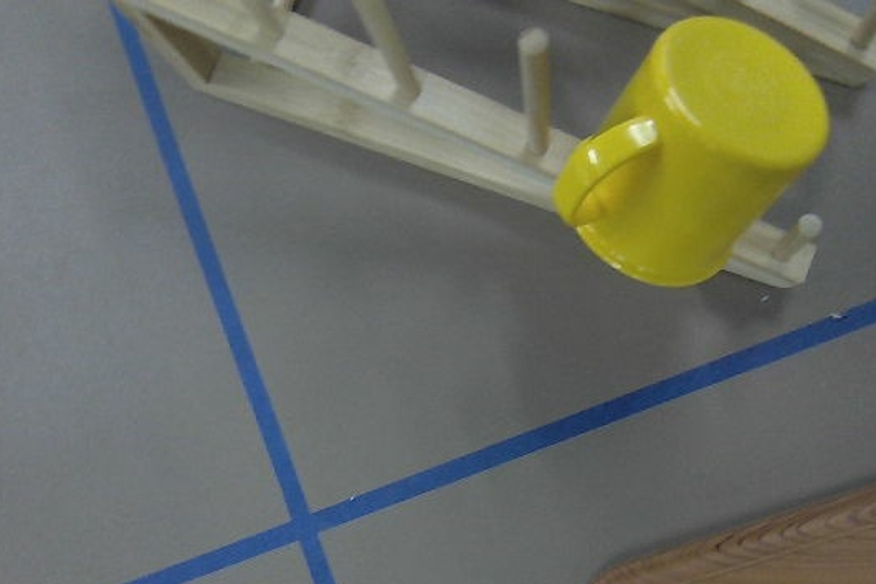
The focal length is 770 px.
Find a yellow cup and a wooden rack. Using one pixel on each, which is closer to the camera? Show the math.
Yellow cup: at (718, 123), depth ≈ 24.2 cm
Wooden rack: at (252, 53), depth ≈ 30.7 cm
Depths: 24.2 < 30.7
Closer to the camera: yellow cup
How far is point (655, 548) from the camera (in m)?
0.345
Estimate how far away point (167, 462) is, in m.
0.380
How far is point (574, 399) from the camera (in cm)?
35.5
